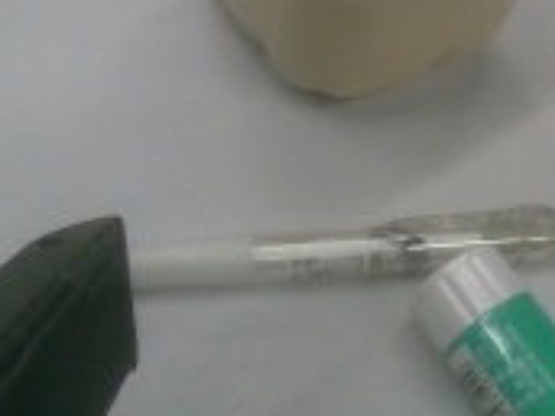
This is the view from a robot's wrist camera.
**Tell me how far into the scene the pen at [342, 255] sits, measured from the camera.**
17.3cm

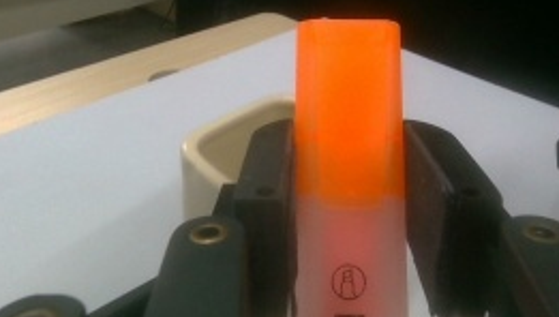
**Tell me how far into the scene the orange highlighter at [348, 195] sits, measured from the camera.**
9.0cm

